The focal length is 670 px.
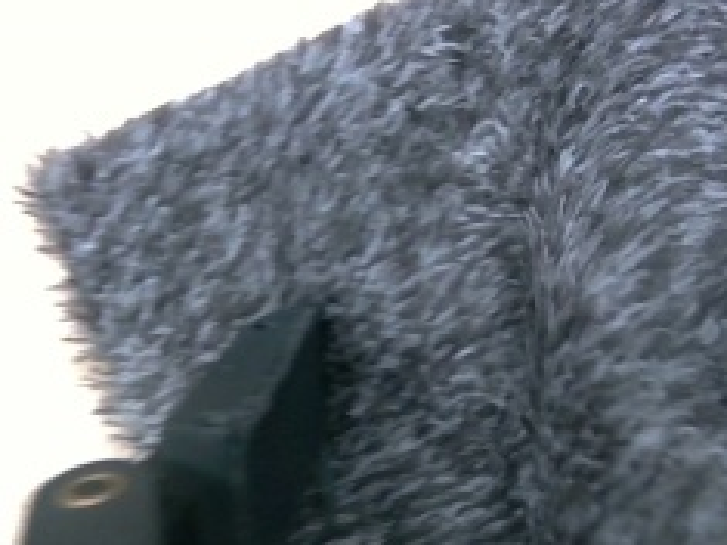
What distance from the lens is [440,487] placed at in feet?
0.28

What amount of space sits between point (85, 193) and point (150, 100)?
0.04 metres

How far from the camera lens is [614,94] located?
0.10 m

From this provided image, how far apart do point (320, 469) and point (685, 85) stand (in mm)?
77

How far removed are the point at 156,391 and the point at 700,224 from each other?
0.08m

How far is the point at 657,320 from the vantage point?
85 mm

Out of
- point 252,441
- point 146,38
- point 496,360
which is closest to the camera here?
point 252,441

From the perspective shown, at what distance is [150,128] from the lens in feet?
0.35

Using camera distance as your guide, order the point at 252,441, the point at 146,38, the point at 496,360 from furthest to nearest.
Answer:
the point at 146,38 → the point at 496,360 → the point at 252,441

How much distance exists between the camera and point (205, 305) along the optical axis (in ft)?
0.32

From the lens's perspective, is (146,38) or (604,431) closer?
(604,431)

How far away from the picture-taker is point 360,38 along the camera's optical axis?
0.11 meters

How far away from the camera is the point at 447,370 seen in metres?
0.09

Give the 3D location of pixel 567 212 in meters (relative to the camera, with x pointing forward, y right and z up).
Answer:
(0.094, 0.029, 0.009)

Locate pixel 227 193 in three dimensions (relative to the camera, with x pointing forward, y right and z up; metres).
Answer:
(0.101, -0.019, 0.011)

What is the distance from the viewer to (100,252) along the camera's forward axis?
0.333ft

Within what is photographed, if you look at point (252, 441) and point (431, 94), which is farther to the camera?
point (431, 94)

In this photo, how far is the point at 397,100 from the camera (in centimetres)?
10.2

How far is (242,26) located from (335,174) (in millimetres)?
65

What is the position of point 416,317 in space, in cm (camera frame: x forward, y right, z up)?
(9.3, 0.7, -0.6)

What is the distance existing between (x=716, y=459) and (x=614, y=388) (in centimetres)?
1.5

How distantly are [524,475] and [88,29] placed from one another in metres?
0.13

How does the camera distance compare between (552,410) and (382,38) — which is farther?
(382,38)
